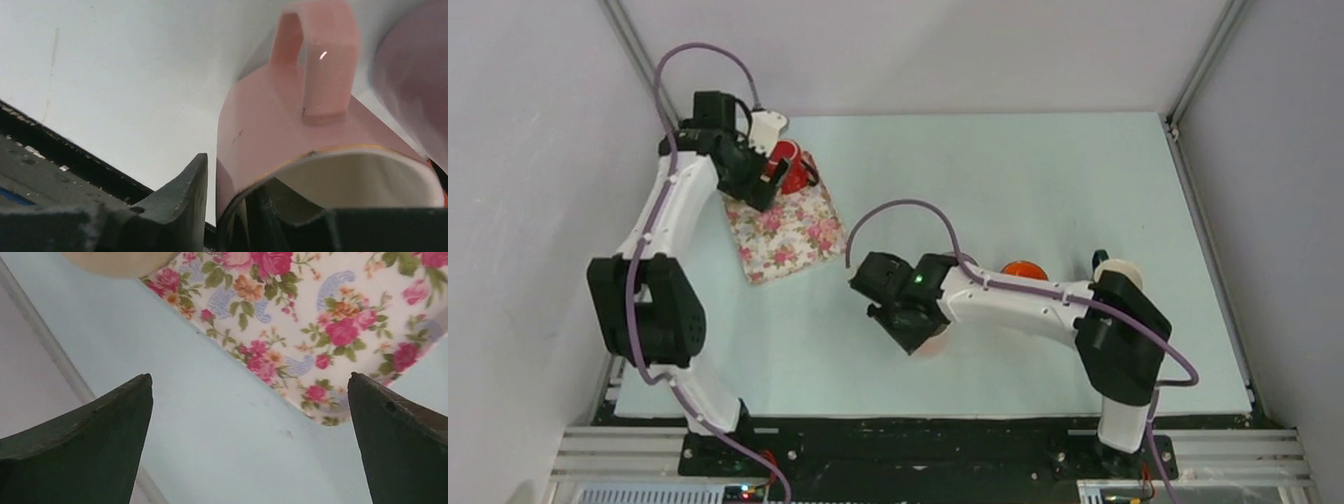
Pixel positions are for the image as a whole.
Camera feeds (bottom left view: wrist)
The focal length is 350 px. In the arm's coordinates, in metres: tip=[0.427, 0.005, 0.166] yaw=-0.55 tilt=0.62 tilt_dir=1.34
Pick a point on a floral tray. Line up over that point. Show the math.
Floral tray: at (359, 283)
Spot straight below the gripper: (292, 308)
Error right in the picture ≈ 0.051 m
Error up in the picture ≈ 0.022 m
Picture right, in the arm's axes = (cos(yaw), sin(yaw)) = (cos(-0.55), sin(-0.55)) = (0.853, -0.523)
Picture up, in the arm's axes = (-sin(yaw), cos(yaw)) = (0.523, 0.853)
Move = error right × picture right + error up × picture up = 0.051 × (0.853, -0.523) + 0.022 × (0.523, 0.853) = (0.055, -0.008) m
New position = tip + move = (0.427, 0.005) + (0.055, -0.008) = (0.482, -0.003) m
Distance to move = √(0.055² + (-0.008)²) = 0.056 m
Lined up before moving (within 0.02 m)? 0.056 ≥ 0.02, so no
